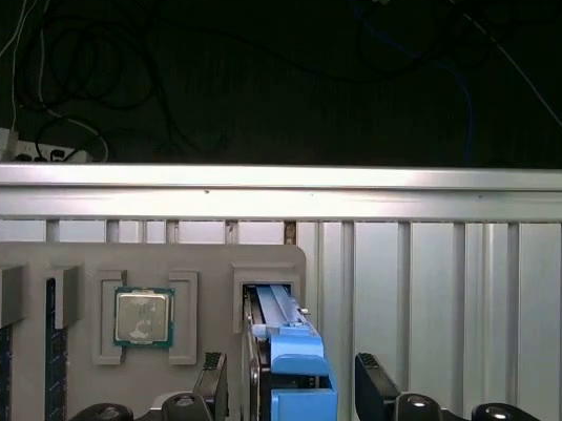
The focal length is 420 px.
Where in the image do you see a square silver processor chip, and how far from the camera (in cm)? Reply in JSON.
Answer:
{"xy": [144, 317], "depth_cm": 25.7}

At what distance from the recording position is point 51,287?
0.243 metres

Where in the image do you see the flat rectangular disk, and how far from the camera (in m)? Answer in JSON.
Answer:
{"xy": [286, 371], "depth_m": 0.123}

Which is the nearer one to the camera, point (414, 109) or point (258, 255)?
point (258, 255)

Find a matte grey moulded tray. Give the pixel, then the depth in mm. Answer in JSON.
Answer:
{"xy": [207, 266], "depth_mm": 272}

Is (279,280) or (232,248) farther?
(232,248)

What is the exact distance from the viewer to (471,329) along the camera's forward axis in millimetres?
296

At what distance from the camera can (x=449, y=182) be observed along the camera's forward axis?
0.959 ft

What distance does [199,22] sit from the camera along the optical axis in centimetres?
109.0

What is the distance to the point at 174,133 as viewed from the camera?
1.090 metres

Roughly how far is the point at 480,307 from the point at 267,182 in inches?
6.88

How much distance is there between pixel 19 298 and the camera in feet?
0.838

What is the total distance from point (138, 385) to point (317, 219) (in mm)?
162

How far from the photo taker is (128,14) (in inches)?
42.45

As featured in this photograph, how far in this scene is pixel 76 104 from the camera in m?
1.074

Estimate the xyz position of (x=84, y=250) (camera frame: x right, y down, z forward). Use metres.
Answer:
(-0.128, 0.026, 0.266)

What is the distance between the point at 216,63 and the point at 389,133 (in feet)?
1.646

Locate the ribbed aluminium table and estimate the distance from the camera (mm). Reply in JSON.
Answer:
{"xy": [459, 287], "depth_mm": 295}

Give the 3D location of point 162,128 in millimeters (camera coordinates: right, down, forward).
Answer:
(-314, -217, 1088)

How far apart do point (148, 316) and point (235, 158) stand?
2.857ft

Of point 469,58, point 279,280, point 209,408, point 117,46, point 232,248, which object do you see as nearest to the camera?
point 209,408
